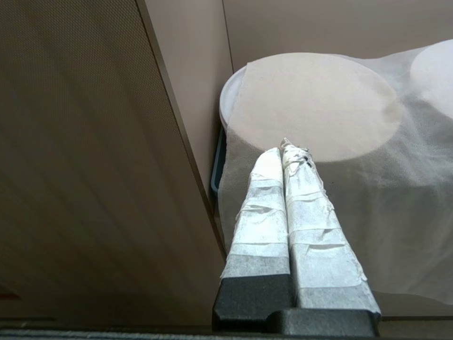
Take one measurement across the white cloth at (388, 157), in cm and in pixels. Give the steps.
Real size ≈ 38.9 cm
Edges: (388, 55), (388, 293)
Size in pixels = 293 - 55 = 238 px
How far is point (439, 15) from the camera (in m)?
0.534
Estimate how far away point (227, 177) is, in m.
0.357
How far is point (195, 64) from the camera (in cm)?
32.2
